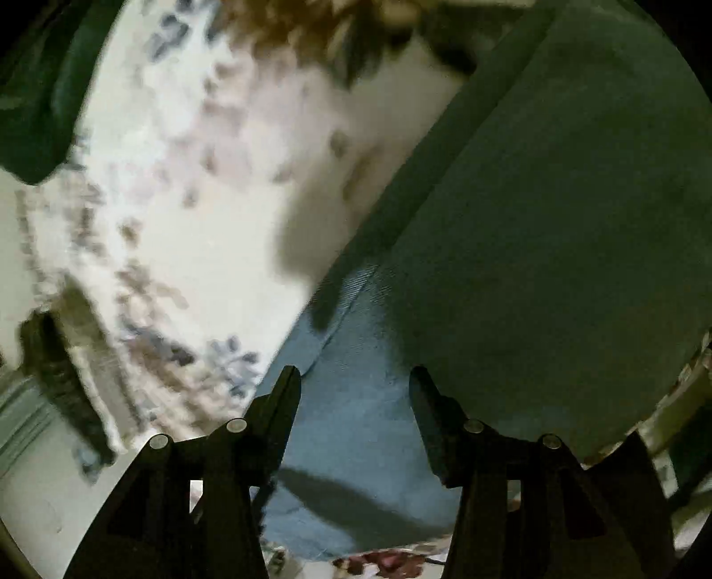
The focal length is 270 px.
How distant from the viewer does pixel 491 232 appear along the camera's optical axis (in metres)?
0.115

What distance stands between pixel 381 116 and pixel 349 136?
0.060 feet

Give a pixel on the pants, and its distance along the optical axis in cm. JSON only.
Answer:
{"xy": [534, 222], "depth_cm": 10.7}

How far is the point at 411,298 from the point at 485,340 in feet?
0.150

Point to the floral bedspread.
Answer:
[178, 178]

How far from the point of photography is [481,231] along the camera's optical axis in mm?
116

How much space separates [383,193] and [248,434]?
0.114m

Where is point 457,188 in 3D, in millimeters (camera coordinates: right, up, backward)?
(50, 52, -113)

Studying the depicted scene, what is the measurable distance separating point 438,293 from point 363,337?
1.80 inches

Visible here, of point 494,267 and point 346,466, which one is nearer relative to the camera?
point 494,267

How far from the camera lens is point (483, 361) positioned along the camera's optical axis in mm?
132

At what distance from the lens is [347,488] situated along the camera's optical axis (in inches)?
7.15

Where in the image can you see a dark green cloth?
(40, 89)

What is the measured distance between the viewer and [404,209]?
12.2 cm

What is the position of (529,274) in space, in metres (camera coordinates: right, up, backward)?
(0.089, 0.012, -0.114)

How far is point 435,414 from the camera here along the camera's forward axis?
0.086 meters

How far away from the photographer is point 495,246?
0.116 metres

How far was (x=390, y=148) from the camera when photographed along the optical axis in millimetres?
113

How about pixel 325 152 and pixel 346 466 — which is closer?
pixel 325 152
